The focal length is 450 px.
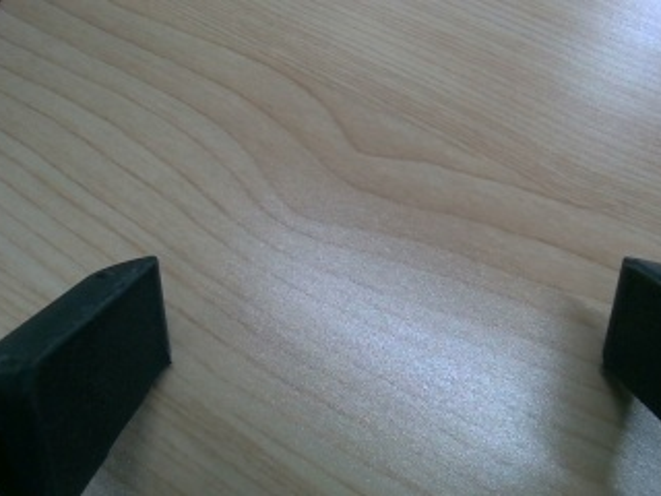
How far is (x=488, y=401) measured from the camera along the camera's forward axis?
102mm

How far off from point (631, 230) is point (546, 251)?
24 millimetres

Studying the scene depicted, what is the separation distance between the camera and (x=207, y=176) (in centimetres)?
12.7

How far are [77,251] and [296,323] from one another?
0.061 m

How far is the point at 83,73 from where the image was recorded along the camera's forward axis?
0.466 feet

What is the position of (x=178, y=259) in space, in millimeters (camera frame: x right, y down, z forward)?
(-39, 3, 118)

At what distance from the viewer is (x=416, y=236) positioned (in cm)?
11.8

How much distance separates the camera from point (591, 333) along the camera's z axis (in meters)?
0.107

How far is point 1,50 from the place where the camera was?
0.147 meters

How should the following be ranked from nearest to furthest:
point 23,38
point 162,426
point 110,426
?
point 110,426 < point 162,426 < point 23,38

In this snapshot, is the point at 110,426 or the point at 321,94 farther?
the point at 321,94

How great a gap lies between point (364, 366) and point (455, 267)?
3.4 cm

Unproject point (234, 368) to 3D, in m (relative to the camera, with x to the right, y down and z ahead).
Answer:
(-0.023, 0.029, 0.107)

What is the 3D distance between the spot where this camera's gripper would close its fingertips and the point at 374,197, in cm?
2.3

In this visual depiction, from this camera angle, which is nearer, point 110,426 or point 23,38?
point 110,426

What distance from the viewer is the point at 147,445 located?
0.331 feet

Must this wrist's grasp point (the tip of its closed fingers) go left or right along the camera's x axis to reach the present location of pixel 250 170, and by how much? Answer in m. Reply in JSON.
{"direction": "left", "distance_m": 0.035}

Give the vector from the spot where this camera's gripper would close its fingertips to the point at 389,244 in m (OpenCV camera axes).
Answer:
(0.003, -0.007, 0.005)

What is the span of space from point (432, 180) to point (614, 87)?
0.067m

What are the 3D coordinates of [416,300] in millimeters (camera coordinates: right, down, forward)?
(22, 13, 112)

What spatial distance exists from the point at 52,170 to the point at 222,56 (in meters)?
0.061

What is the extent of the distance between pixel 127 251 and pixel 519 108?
119 millimetres

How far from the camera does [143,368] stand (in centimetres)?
8.0

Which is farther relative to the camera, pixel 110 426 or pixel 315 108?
pixel 315 108

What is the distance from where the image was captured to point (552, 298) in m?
0.111

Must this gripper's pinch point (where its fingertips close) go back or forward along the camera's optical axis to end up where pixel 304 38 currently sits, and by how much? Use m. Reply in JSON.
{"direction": "forward", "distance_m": 0.034}

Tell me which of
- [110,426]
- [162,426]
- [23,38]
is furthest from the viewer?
[23,38]
